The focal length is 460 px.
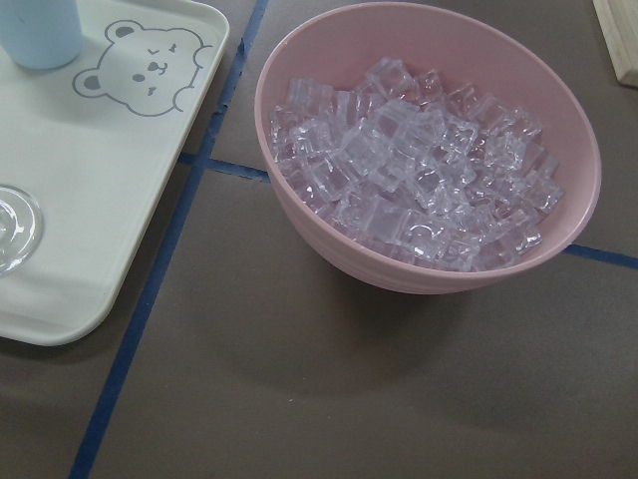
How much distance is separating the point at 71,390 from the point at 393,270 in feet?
0.633

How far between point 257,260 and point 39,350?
0.139 m

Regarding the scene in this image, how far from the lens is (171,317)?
28.9 centimetres

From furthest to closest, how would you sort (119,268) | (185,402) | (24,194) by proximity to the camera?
(24,194) > (119,268) > (185,402)

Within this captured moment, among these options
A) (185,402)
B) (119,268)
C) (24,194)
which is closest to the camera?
(185,402)

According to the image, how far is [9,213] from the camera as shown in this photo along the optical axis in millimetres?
305

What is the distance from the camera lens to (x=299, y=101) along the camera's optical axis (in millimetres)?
293

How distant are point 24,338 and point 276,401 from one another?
0.489ft

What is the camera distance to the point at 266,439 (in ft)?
0.867

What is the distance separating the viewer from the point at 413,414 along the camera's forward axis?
0.282 meters

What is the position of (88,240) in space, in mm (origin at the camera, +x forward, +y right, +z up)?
(304, -152, 1)

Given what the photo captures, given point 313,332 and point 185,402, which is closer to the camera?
point 185,402

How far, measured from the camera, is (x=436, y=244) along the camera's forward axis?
26.8cm

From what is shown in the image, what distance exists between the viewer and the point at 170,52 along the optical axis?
39.3 centimetres

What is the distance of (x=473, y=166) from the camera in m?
0.308

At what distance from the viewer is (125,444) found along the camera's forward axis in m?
0.253

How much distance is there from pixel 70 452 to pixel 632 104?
53.7 cm

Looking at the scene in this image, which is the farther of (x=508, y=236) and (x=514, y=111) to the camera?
(x=514, y=111)

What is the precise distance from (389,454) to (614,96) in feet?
1.316

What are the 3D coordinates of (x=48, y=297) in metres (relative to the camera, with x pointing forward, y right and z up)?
(0.284, -0.166, -0.034)

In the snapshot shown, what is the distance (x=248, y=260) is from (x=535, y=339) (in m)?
0.202

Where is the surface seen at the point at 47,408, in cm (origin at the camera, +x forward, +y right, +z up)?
(25.6, -15.1, -9.2)

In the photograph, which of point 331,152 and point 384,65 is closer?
point 331,152
